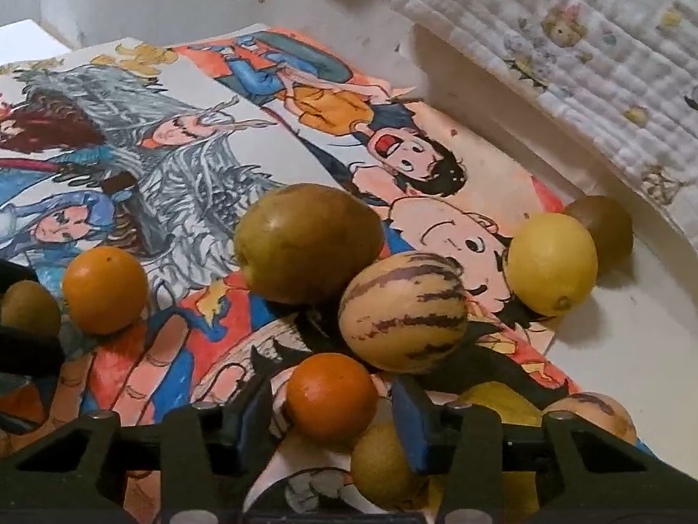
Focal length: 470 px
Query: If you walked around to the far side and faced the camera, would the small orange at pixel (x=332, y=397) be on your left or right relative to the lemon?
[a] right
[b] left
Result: a
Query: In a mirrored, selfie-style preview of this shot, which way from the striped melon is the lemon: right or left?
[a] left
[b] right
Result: a
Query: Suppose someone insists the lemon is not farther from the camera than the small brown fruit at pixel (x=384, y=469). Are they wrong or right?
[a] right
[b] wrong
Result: b
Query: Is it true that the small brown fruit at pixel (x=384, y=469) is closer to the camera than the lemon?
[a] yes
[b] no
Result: a
